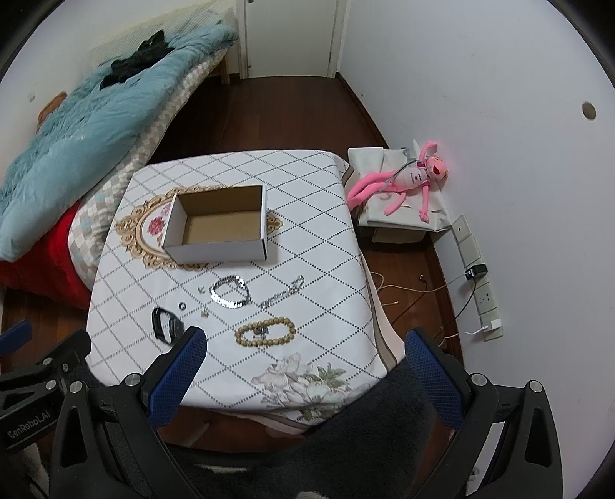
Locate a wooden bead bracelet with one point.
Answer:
[265, 333]

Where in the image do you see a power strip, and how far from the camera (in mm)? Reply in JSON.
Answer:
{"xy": [480, 280], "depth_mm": 634}

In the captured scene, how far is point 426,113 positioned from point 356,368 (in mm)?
1014

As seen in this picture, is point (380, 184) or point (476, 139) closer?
point (476, 139)

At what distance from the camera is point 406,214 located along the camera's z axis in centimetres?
83.0

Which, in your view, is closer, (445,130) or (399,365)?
(399,365)

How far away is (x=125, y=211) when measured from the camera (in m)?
0.462

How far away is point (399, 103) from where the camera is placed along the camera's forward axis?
0.966 metres

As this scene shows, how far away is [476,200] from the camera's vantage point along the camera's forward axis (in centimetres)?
62.4

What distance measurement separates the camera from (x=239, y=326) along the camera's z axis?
1.222 ft

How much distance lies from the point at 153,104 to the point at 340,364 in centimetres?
96.7

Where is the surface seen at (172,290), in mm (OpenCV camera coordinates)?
(-247, 56, 389)

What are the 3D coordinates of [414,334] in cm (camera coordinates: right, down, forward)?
(5.1, 3.5, 10.0)

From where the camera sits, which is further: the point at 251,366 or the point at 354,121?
the point at 354,121

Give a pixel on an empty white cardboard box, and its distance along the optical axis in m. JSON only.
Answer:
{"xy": [216, 250], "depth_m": 0.379}

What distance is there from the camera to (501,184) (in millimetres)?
497

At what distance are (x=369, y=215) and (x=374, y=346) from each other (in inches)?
20.79

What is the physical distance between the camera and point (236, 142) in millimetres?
1270

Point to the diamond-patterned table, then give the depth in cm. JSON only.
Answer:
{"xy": [318, 261], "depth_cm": 43.6}

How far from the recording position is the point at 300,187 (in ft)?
1.693

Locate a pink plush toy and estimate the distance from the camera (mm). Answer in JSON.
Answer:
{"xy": [407, 180], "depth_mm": 835}

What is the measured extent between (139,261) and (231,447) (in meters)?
0.661

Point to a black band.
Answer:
(165, 323)
